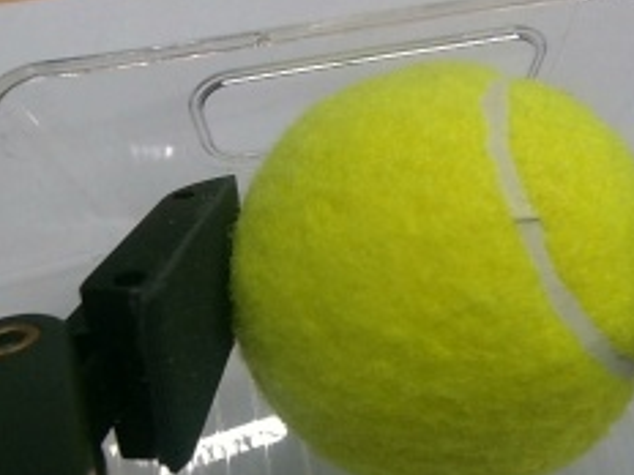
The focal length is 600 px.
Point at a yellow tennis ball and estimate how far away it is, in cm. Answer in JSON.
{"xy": [452, 268], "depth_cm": 6.2}
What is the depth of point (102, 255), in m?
0.18
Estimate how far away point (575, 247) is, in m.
0.06
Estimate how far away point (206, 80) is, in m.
0.13
